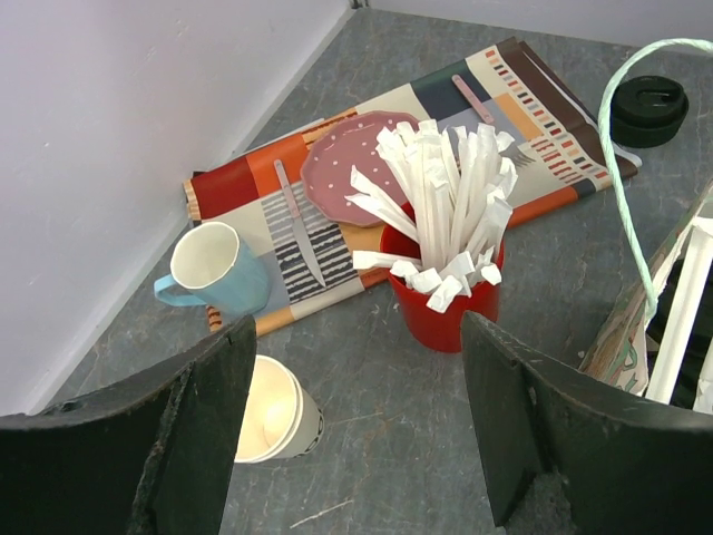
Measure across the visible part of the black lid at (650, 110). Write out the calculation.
Actual size ≈ 8.7 cm
Edges: (650, 76), (650, 146)
Size in the image = 146 - 76 = 70 px
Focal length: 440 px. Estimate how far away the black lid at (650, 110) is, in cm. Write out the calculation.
Distance from the camera = focal length * actual size / size in the image = 440 * 8.7 / 70 = 54.7 cm
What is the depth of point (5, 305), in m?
0.515
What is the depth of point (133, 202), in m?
0.609
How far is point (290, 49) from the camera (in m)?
0.753
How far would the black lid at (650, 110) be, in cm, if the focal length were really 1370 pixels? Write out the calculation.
Distance from the camera = focal length * actual size / size in the image = 1370 * 8.7 / 70 = 170.3 cm
